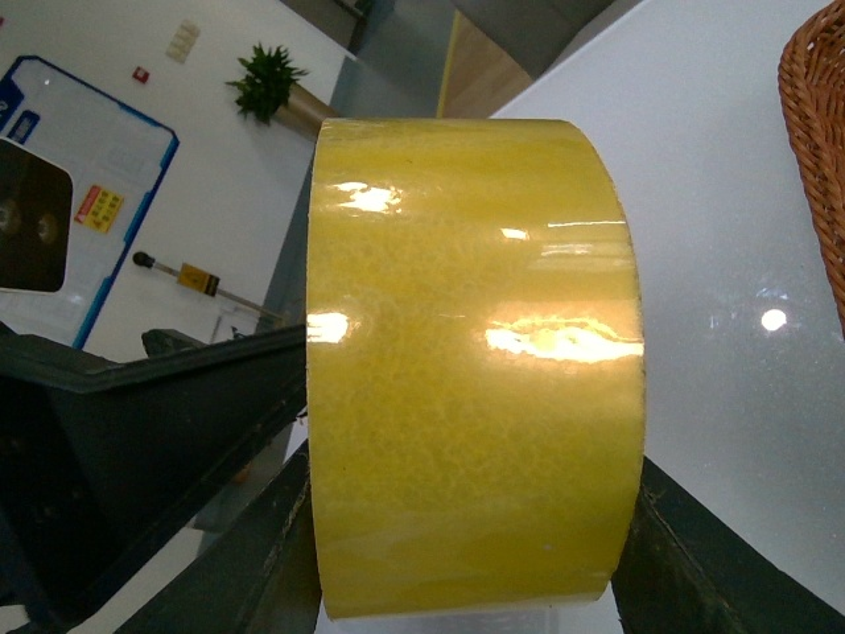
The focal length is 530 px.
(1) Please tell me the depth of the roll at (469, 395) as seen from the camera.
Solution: Around 0.073 m.
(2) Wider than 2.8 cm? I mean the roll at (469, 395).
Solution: Yes.
